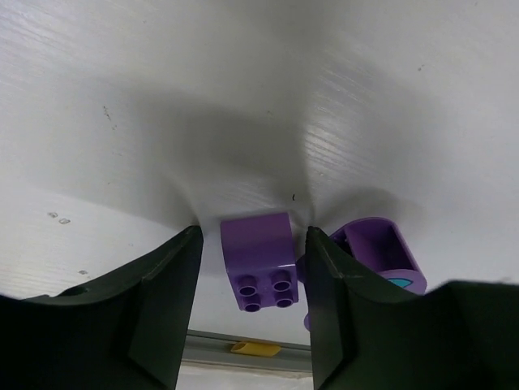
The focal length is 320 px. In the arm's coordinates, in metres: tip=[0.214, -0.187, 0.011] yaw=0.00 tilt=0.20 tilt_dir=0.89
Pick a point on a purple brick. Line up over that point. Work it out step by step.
Purple brick: at (259, 269)
Spot straight below the gripper: (246, 233)
Offset right in the image ≈ 0.004 m
Offset up in the image ≈ -0.002 m
Image right, in the arm's axes = (cos(yaw), sin(yaw)) = (cos(0.00), sin(0.00)) = (1.000, 0.000)
Image up, in the arm's axes = (-sin(yaw), cos(yaw)) = (0.000, 1.000)
Move = offset right × image right + offset up × image up = 0.004 × (1.000, 0.000) + (-0.002) × (0.000, 1.000) = (0.004, -0.002) m
Target = tip + move = (0.214, -0.187) + (0.004, -0.002) = (0.218, -0.189) m
Length of the move = √(0.004² + (-0.002)²) = 0.004 m
Already lined up (within 0.02 m)? 0.004 < 0.02, so yes
